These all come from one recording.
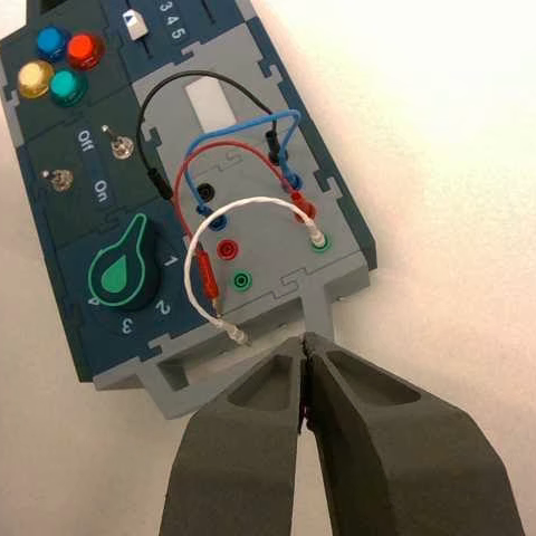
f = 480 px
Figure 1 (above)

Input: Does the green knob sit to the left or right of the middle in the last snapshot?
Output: left
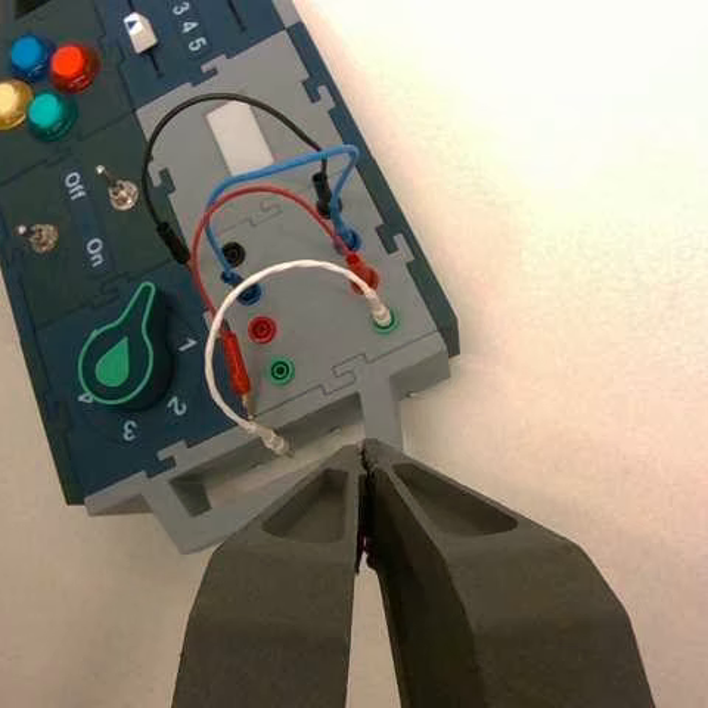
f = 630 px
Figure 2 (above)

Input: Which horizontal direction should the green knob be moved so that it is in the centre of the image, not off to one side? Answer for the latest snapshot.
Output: right
